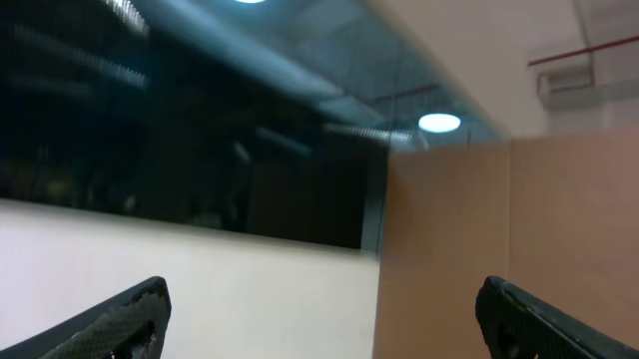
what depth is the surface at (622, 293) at 71.8 cm.
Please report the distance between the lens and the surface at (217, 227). 77.9 cm.
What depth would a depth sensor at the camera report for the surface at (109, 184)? 63.1 cm.
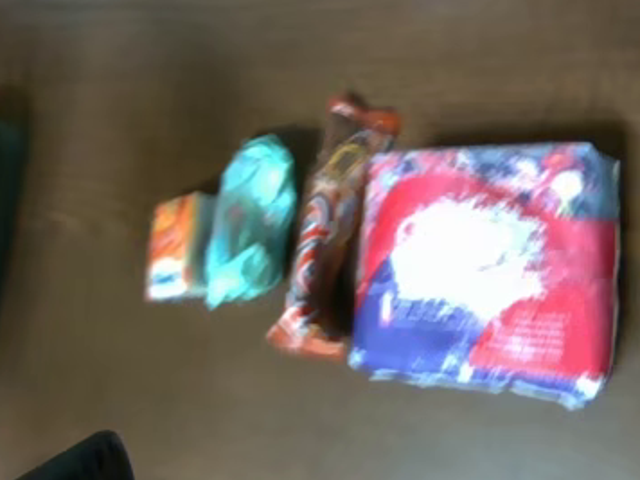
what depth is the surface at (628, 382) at 28.0 cm.
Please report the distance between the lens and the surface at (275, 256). 40.3 cm.
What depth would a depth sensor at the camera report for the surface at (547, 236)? 26.1 cm.
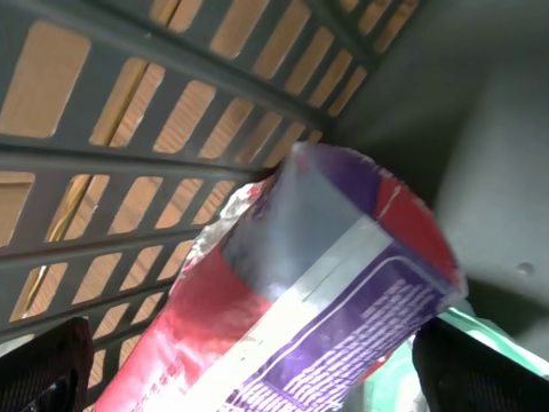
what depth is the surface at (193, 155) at 13.3 cm.
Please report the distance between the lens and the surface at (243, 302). 9.6 cm.
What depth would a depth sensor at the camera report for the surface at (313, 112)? 17.7 cm.
